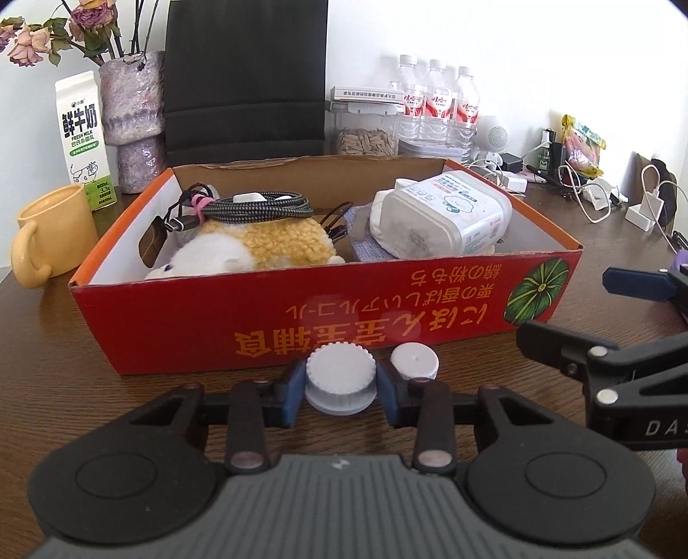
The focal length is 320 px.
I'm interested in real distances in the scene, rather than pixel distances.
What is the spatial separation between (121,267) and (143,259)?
0.111 feet

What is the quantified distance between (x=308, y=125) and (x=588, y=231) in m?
0.484

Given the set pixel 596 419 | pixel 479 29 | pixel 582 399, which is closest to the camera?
pixel 596 419

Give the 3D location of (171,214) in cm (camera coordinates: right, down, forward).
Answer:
(-13.8, -5.9, 23.0)

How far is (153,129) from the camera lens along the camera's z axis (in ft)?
1.295

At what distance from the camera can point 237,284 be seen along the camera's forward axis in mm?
139

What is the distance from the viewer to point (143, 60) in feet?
1.055

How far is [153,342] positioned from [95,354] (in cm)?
7.9

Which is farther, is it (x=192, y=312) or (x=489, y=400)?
(x=192, y=312)

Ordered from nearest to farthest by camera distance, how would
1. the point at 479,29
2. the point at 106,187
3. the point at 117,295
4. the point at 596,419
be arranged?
the point at 596,419 < the point at 117,295 < the point at 106,187 < the point at 479,29

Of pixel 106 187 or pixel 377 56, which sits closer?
pixel 106 187

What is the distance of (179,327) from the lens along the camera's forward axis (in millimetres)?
148

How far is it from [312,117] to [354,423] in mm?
433

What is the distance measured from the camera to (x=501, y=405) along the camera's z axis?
0.256 feet

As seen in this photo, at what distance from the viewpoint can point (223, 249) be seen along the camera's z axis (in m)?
0.182

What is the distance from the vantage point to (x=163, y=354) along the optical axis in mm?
157

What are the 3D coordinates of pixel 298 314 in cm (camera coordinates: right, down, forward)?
(-2.2, 1.3, 15.8)

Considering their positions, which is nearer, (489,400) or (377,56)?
(489,400)

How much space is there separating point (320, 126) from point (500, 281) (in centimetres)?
38.3

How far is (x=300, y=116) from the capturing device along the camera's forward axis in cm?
43.3

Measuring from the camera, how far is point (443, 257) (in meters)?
0.156

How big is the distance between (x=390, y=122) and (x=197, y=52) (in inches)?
12.82

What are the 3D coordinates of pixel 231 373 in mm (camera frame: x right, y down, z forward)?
(-65, 51, 176)
